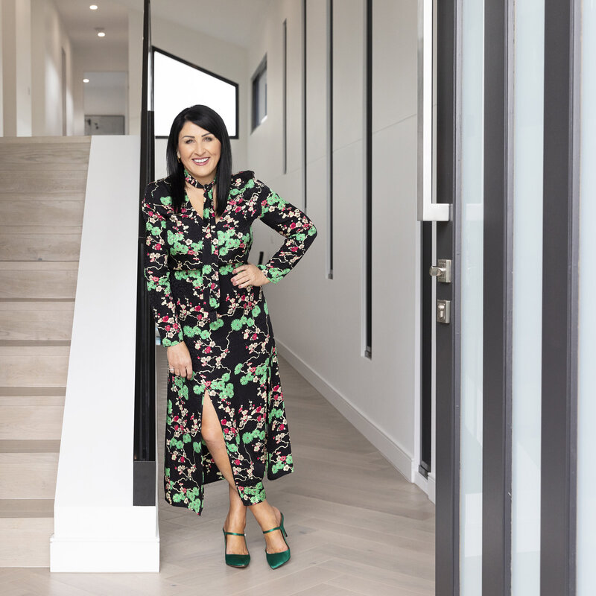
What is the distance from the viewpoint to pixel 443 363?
1.78m

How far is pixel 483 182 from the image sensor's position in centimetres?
160

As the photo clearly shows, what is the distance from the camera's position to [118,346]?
113 inches

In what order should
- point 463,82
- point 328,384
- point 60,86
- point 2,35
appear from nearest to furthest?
point 463,82, point 328,384, point 2,35, point 60,86

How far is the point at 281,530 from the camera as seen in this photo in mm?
2672

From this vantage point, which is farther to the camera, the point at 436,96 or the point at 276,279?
the point at 276,279

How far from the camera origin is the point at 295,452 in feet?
13.2

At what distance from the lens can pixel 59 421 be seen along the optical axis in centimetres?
302

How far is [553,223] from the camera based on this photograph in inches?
52.4

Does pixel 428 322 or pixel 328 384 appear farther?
pixel 328 384

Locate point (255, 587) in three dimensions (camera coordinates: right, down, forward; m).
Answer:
(-0.14, 0.96, 2.41)

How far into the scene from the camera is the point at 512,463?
1533 mm

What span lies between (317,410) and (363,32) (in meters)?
2.48

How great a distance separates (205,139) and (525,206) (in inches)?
49.7

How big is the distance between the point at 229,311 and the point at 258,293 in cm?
14

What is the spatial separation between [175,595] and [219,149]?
57.4 inches

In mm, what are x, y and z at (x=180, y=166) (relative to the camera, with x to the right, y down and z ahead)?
(-397, -445, 2461)

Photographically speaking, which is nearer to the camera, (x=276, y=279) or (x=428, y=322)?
(x=276, y=279)

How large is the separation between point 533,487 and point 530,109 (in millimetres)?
747

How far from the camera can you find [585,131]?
125 centimetres

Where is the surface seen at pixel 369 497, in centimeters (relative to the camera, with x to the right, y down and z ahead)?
(32, 90, 329)

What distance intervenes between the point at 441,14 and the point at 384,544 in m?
1.91

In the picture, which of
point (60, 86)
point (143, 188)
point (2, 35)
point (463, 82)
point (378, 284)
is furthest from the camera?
point (60, 86)
